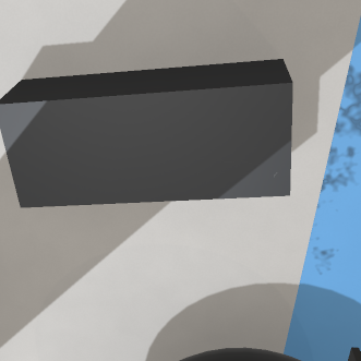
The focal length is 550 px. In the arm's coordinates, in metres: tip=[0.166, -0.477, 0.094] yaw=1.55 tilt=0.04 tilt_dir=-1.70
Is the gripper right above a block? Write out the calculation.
Block: at (151, 134)
Where the gripper would land: (165, 160)
Gap right in the picture: about -0.006 m
Gap up in the picture: about 0.011 m
Picture right, in the arm's axes = (cos(yaw), sin(yaw)) = (cos(1.55), sin(1.55)) = (0.021, 1.000)
Picture up, in the arm's axes = (-sin(yaw), cos(yaw)) = (-1.000, 0.021)
Move = gap right * picture right + gap up * picture up = -0.006 * (0.021, 1.000) + 0.011 * (-1.000, 0.021) = (-0.011, -0.006) m
Goal = tip + move = (0.166, -0.477) + (-0.011, -0.006) = (0.155, -0.483) m
Length of the move = sqrt((-0.011)^2 + (-0.006)^2) = 0.013 m
Lined up (within 0.02 m)? 0.013 < 0.02, so yes
